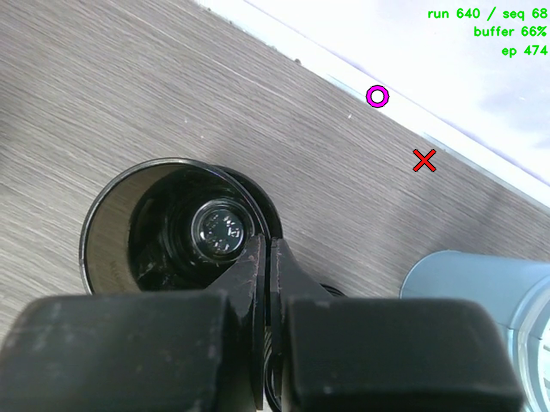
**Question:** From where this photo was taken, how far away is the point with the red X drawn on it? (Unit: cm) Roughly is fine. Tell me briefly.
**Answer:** 34 cm from the camera.

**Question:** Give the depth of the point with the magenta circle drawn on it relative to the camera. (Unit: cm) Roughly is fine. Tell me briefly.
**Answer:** Depth: 34 cm.

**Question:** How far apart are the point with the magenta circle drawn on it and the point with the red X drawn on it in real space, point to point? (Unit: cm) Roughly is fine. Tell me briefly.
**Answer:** Roughly 8 cm in a straight line.

